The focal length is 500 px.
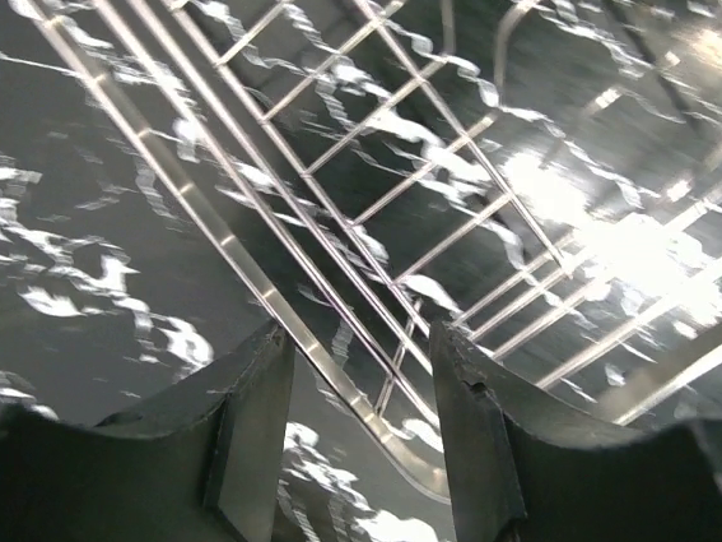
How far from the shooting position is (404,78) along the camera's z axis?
22.7 centimetres

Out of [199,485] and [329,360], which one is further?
[329,360]

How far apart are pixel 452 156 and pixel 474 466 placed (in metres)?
0.168

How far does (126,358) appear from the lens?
0.259 metres

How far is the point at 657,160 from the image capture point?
0.221 m

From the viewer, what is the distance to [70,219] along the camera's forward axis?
25.2cm

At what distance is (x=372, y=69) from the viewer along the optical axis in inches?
8.98

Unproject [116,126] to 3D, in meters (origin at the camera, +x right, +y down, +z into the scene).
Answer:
(-0.120, -0.071, 0.243)

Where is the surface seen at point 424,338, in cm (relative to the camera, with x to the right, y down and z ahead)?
(3.1, 3.3, 24.3)

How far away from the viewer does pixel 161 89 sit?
239 millimetres

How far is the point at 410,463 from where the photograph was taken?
0.252 m

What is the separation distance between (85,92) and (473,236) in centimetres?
20.1

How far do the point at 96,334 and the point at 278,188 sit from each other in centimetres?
12.3

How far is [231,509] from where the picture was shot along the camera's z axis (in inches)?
3.27

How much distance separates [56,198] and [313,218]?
0.132 meters

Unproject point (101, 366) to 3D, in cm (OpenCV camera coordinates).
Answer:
(-13.6, 5.0, 26.1)

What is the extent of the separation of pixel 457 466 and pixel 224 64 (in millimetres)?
208

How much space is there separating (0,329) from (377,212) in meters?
0.208

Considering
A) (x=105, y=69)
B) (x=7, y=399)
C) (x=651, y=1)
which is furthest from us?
(x=7, y=399)

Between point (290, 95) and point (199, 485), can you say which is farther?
point (290, 95)

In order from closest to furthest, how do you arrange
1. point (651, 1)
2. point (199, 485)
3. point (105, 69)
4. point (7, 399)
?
point (199, 485), point (651, 1), point (105, 69), point (7, 399)

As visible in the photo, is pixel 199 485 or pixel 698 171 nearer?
pixel 199 485

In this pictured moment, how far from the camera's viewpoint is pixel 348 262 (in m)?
0.241
